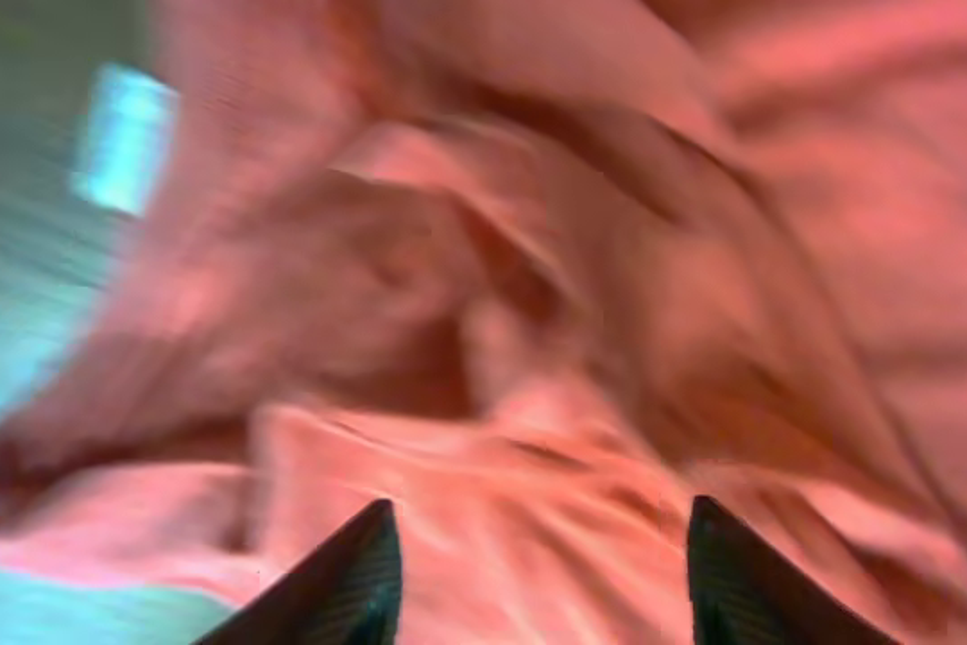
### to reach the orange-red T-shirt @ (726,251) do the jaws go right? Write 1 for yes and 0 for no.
1

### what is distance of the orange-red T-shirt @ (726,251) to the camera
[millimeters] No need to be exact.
145

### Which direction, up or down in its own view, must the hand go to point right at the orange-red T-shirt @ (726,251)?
up

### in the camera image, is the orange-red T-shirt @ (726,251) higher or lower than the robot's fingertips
higher

